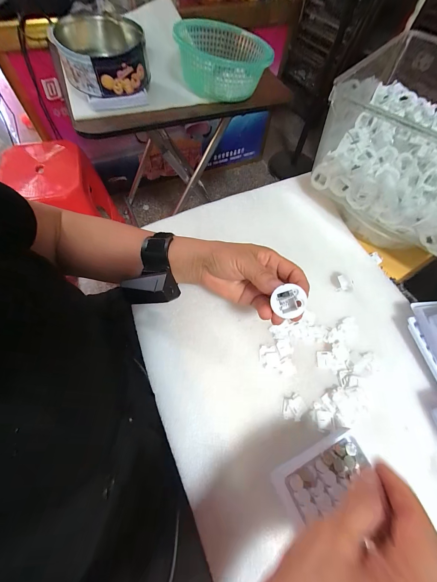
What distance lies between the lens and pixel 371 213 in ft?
1.21

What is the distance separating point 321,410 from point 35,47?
4.307 feet

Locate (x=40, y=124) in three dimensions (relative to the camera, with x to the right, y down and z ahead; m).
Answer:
(-0.737, -0.691, 0.997)

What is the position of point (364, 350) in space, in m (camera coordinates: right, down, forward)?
(0.190, 0.077, 0.314)

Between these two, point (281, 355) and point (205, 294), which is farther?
point (205, 294)

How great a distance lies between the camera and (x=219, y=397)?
278 millimetres

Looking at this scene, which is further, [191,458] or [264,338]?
[264,338]

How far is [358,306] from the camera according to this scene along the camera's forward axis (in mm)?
342

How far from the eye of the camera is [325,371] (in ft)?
0.97

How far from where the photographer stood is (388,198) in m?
0.34

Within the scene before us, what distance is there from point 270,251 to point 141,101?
0.58m

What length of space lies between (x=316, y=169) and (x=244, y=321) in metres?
0.27

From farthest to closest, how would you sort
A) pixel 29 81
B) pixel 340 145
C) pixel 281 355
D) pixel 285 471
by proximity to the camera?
1. pixel 29 81
2. pixel 340 145
3. pixel 281 355
4. pixel 285 471

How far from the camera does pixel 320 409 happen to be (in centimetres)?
27.5

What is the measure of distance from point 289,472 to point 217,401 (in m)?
0.10

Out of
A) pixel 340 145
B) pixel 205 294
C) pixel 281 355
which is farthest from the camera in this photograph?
pixel 340 145

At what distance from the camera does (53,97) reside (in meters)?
0.96

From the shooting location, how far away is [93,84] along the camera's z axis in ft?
1.73

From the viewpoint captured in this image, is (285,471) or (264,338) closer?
(285,471)

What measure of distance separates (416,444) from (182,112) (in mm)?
794

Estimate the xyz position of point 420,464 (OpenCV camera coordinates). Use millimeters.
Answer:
(217, 186, 259)

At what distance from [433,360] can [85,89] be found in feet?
2.70

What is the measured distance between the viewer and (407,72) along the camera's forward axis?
44.3 cm
